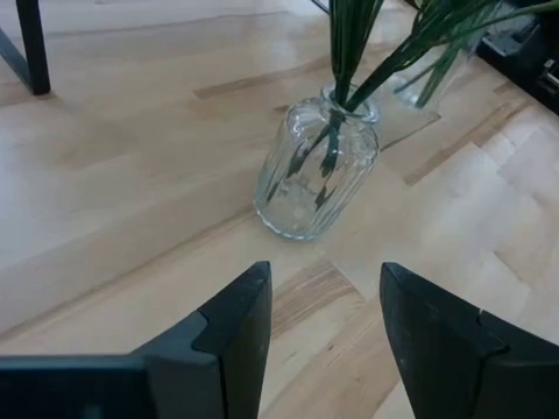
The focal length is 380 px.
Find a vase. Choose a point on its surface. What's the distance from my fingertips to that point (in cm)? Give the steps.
Where the fingertips would meet: pixel (328, 279), depth ≈ 11.0 cm
Vase: pixel (322, 156), depth ≈ 20.6 cm
Forward = object depth - fingertip depth = 20.6 - 11.0 = 9.6 cm
Right of the fingertips ≈ 0.6 cm
Down from the fingertips ≈ -5.0 cm
Total distance = √(forward² + right² + down²) = √(9.6² + 0.6² + (-5.0)²) = 10.8 cm
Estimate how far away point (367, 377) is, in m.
0.212
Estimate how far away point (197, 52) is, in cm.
34.9
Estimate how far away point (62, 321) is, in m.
0.175
